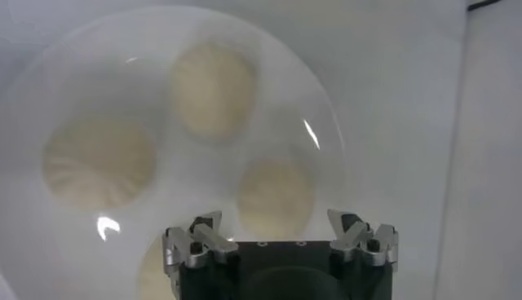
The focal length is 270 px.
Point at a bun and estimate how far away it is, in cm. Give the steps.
Pixel: (214, 89)
Opposite edges: (193, 132), (227, 48)
Apparent size = √((227 - 193)² + (132 - 48)²) = 91 px
Actual size ≈ 8.7 cm
Distance from the camera = focal length × actual size / apparent size = 270 × 8.7 / 91 = 25.8 cm
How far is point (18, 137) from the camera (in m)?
0.205
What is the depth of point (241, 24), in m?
0.252
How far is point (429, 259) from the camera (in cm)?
36.4
